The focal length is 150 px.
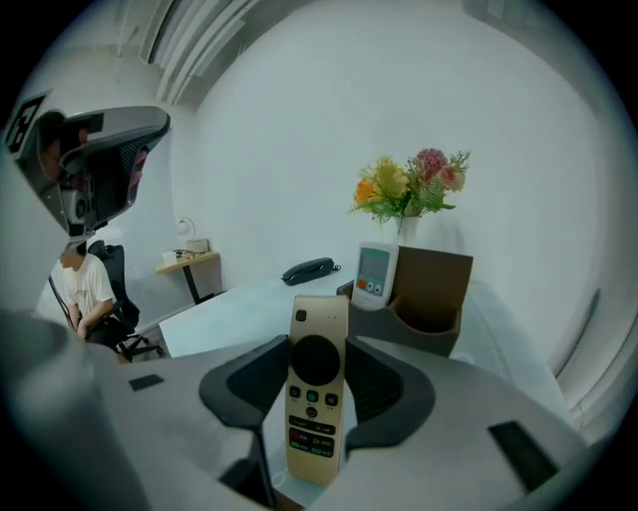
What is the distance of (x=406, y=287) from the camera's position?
0.181m

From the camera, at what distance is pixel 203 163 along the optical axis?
112.5 cm

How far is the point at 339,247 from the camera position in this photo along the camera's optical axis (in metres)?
0.618

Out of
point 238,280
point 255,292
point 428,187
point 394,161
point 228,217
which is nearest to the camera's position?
point 428,187

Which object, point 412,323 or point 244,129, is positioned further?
point 244,129

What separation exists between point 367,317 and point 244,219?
39.18 inches

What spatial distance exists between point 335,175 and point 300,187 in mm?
177

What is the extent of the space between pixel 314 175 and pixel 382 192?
41.1 cm

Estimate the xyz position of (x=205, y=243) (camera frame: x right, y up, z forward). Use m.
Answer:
(-1.224, 0.175, 1.403)

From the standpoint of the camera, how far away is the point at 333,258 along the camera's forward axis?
646 millimetres

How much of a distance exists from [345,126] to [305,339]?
27.03 inches

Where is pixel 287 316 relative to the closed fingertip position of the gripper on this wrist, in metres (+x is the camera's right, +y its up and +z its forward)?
(-0.062, -0.075, 0.211)

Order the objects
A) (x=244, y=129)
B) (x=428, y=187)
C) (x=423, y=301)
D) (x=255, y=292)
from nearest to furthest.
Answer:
(x=423, y=301), (x=428, y=187), (x=255, y=292), (x=244, y=129)

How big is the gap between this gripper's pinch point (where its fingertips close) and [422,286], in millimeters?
151

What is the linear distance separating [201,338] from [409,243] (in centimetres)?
48.9

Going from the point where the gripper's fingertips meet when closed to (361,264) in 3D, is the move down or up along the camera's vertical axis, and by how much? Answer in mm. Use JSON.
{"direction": "up", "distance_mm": 45}

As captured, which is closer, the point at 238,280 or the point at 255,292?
the point at 255,292

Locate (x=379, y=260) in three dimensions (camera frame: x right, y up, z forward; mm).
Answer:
(80, -2, 191)

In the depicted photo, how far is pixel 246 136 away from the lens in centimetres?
74.0

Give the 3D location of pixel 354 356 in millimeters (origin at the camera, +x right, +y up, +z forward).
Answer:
(21, -58, 80)

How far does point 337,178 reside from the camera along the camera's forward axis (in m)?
0.544

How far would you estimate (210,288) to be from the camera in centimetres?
155.9

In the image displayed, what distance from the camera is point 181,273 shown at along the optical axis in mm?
1293

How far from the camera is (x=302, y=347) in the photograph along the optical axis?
0.093m

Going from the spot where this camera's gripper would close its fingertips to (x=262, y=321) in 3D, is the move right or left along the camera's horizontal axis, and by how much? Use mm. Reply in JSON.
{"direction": "left", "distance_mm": 115}

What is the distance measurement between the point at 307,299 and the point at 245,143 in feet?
3.624
